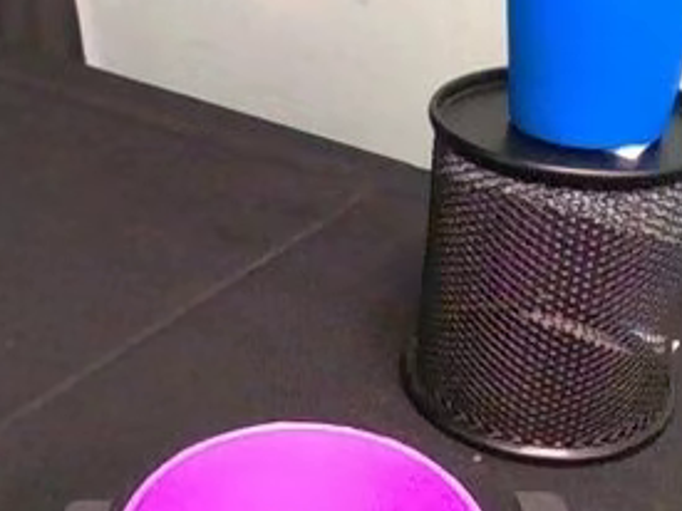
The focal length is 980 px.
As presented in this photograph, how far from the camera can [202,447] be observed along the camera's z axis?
17.8 centimetres

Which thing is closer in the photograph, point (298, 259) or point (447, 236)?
point (447, 236)

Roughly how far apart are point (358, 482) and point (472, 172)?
0.383 ft

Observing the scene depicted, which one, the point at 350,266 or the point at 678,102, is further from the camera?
the point at 350,266

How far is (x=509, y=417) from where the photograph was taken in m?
0.307

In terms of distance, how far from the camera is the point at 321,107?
0.901 metres

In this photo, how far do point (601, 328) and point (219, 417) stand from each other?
12.2 centimetres

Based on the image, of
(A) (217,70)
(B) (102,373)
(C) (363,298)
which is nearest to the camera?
(B) (102,373)

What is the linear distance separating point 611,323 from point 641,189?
0.043 meters

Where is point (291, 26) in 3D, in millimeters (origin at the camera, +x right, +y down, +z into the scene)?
(-46, -209, 884)

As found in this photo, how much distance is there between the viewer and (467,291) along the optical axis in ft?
0.975

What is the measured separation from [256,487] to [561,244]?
12.4cm

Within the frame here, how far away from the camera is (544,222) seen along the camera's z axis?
0.892ft

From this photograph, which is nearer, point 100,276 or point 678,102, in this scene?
point 678,102

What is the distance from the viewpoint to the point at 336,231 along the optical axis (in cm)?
43.7

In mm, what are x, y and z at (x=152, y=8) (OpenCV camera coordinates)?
(-195, -256, 989)

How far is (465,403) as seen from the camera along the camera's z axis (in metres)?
0.315

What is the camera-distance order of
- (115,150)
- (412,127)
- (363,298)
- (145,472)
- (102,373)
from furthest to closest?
(412,127) > (115,150) > (363,298) > (102,373) > (145,472)

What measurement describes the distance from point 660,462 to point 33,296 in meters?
0.233

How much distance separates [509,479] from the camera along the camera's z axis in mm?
302

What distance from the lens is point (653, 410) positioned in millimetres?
322

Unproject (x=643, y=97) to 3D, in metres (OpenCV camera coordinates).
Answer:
(0.081, -0.043, 0.271)

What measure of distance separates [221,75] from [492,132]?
712 millimetres
